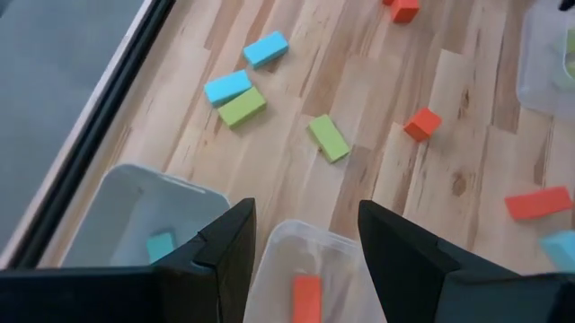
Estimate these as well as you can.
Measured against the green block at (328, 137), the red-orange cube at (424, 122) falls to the right in the image.
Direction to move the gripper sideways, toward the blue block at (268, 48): left.
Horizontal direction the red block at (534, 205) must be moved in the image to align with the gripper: left.
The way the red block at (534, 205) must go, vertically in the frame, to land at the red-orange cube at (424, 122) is up.
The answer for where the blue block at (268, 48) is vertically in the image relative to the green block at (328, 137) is up.
